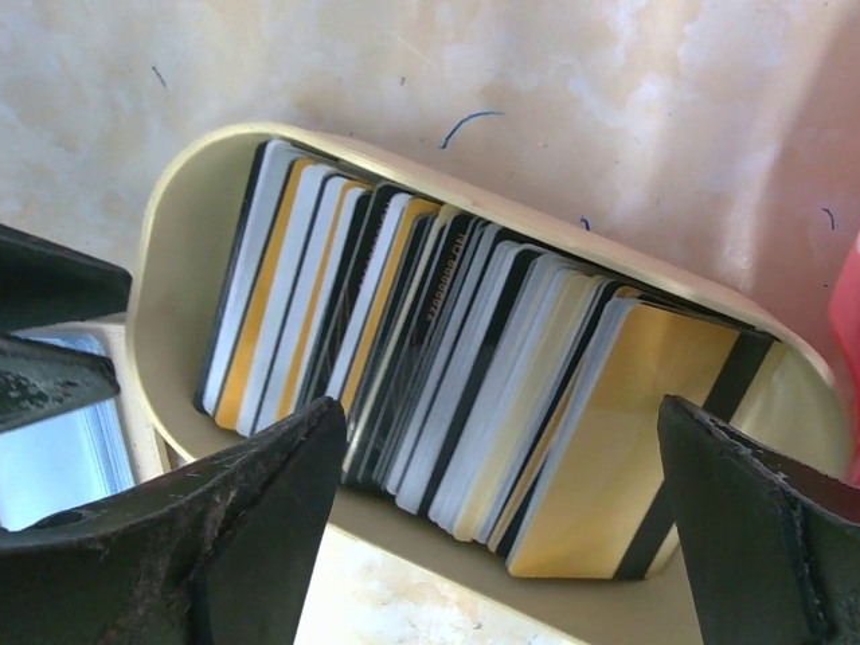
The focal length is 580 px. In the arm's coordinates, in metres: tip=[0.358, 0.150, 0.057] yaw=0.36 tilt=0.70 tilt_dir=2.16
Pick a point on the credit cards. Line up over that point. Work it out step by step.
Credit cards: at (457, 376)
Where the gripper would land: (504, 401)
Error right in the picture ≈ -0.013 m
Error up in the picture ≈ 0.006 m
Picture right, in the arm's axes = (cos(yaw), sin(yaw)) = (cos(0.36), sin(0.36)) = (0.936, 0.352)
Picture up, in the arm's axes = (-sin(yaw), cos(yaw)) = (-0.352, 0.936)
Move = error right × picture right + error up × picture up = -0.013 × (0.936, 0.352) + 0.006 × (-0.352, 0.936) = (-0.014, 0.001) m
New position = tip + move = (0.358, 0.150) + (-0.014, 0.001) = (0.344, 0.151) m
Distance to move = √((-0.014)² + 0.001²) = 0.014 m
Lined up before moving (within 0.02 m)? 0.014 < 0.02, so yes
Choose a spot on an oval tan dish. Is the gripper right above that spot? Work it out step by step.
Oval tan dish: at (168, 270)
Where the gripper would land: (504, 401)
Error right in the picture ≈ -0.098 m
Error up in the picture ≈ 0.033 m
Picture right, in the arm's axes = (cos(yaw), sin(yaw)) = (cos(0.36), sin(0.36)) = (0.936, 0.352)
Picture up, in the arm's axes = (-sin(yaw), cos(yaw)) = (-0.352, 0.936)
Move = error right × picture right + error up × picture up = -0.098 × (0.936, 0.352) + 0.033 × (-0.352, 0.936) = (-0.103, -0.004) m
New position = tip + move = (0.358, 0.150) + (-0.103, -0.004) = (0.255, 0.146) m
Distance to move = √((-0.103)² + (-0.004)²) = 0.103 m
Lined up (within 0.02 m)? 0.103 ≥ 0.02, so no
